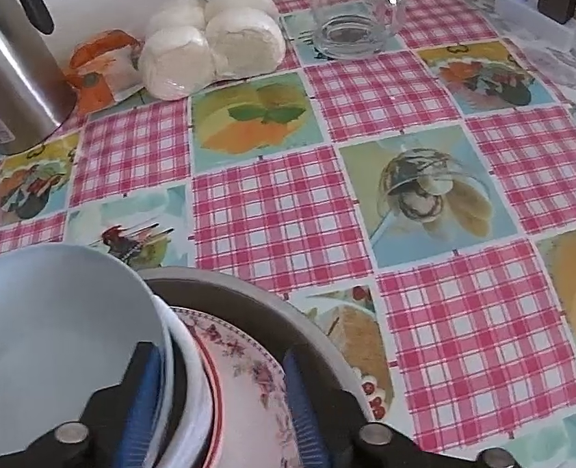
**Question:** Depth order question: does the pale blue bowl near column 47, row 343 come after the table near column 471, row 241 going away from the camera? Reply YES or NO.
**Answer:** NO

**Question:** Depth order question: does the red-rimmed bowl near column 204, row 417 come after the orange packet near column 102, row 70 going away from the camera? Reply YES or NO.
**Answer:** NO

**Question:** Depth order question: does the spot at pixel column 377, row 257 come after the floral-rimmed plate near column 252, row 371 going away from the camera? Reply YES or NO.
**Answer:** YES

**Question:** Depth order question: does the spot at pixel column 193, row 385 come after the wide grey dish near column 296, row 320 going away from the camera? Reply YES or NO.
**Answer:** NO

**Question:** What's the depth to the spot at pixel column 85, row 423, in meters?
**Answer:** 0.075m

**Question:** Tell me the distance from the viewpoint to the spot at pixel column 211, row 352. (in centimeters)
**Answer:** 22.0cm

